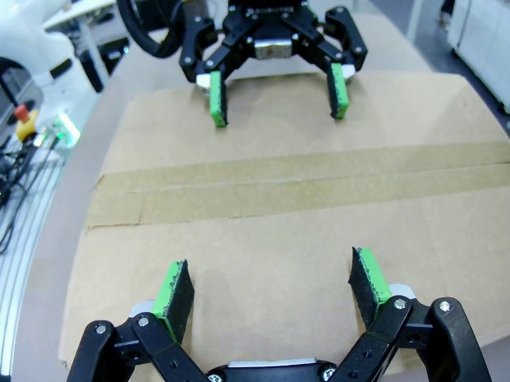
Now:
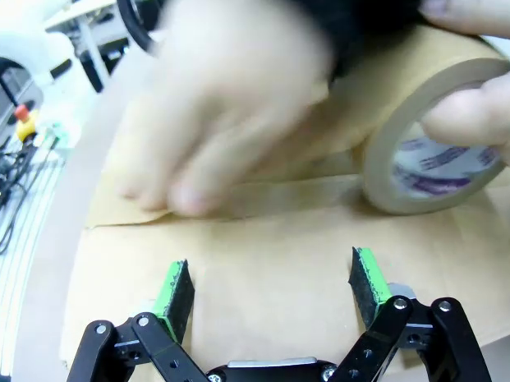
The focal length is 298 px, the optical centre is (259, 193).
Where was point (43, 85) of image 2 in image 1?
[43, 85]
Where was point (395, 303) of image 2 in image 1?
[395, 303]
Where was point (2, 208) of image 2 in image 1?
[2, 208]
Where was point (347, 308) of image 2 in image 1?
[348, 308]
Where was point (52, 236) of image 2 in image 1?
[51, 236]
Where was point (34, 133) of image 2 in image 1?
[34, 133]
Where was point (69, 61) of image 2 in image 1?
[69, 61]
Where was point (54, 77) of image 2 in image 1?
[54, 77]
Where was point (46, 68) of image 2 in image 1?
[46, 68]
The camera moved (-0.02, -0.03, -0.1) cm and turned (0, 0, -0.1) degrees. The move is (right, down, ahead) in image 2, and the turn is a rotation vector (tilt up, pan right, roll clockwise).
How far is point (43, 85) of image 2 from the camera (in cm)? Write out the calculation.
Same point in image 1: (43, 85)
Lens distortion: too large to triangulate
Estimated depth ≈ 50.7 cm
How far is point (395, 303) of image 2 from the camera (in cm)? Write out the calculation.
Same point in image 1: (395, 303)
Lens distortion: too large to triangulate
Estimated depth ≈ 9.2 cm
